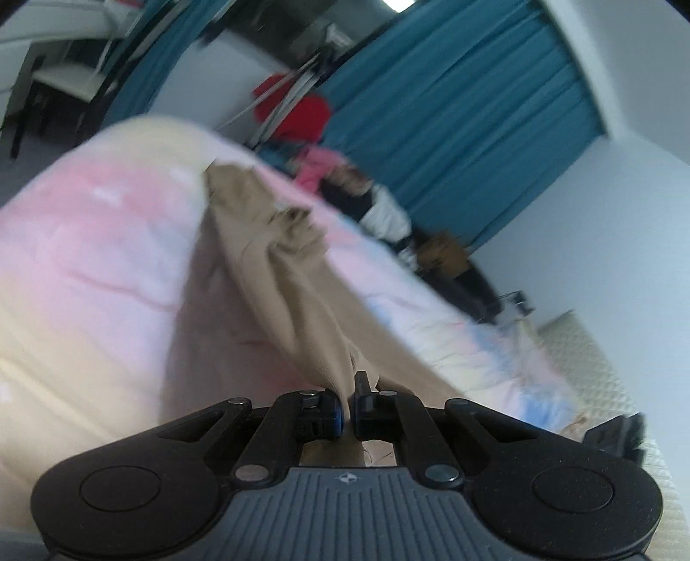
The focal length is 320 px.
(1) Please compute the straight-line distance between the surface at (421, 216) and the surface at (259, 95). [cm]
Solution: Approx. 128 centimetres
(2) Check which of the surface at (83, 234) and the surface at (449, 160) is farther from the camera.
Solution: The surface at (449, 160)
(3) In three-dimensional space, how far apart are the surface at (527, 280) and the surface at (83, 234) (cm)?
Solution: Approx. 216 centimetres
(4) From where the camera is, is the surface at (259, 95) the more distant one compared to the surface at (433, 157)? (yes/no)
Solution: No
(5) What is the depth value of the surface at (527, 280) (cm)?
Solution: Approx. 186 centimetres
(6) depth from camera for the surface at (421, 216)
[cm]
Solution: Approx. 210 centimetres
